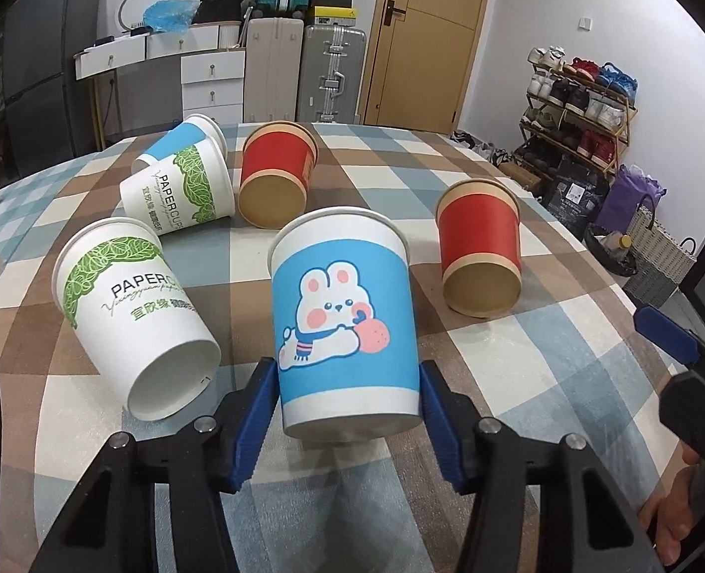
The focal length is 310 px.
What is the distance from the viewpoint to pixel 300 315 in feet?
0.372

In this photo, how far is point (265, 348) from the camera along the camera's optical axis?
0.190 m

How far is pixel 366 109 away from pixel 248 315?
2.641m

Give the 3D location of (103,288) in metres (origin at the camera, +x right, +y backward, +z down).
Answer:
(-0.118, -0.110, 0.001)

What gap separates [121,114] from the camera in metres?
1.506

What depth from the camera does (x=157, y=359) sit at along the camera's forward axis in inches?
4.08

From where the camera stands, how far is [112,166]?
0.360 meters

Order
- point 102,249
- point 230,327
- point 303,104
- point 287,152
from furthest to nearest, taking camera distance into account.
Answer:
point 303,104 > point 287,152 > point 230,327 > point 102,249

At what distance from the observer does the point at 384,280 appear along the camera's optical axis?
0.392ft

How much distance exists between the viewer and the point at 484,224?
205 mm

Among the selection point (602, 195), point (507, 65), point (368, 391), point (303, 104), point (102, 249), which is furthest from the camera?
point (507, 65)

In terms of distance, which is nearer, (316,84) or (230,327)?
(230,327)

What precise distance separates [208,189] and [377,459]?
0.237 metres

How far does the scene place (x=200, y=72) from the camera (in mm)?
1380

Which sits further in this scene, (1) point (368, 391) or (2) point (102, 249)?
(2) point (102, 249)

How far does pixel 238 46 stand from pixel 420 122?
1.779 m

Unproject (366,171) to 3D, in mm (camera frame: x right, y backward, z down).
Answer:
(20, -409, -162)

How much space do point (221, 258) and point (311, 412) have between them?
189 mm

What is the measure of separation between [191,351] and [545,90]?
7.785 ft

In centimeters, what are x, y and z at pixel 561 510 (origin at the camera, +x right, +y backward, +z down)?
(5.1, -4.6, 5.4)

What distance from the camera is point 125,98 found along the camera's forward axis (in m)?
1.437

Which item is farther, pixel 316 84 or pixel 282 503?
pixel 316 84

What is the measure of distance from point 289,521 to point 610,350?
1.068 ft
